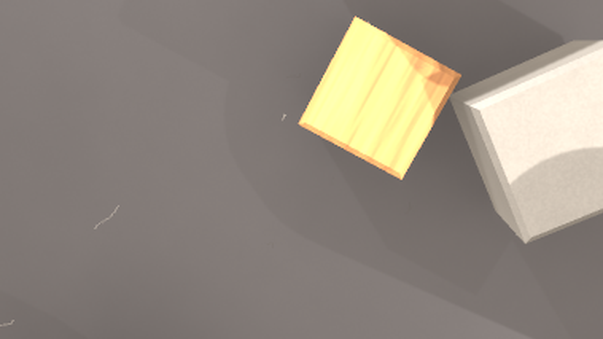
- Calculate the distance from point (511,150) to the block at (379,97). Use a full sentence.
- The 3D distance between point (511,150) and the block at (379,97) comes to 3 centimetres.
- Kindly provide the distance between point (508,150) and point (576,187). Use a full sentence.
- The direct distance between point (508,150) and point (576,187) works out to 2 centimetres.
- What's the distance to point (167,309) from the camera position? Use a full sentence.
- From where the picture was taken, point (167,309) is about 21 centimetres away.
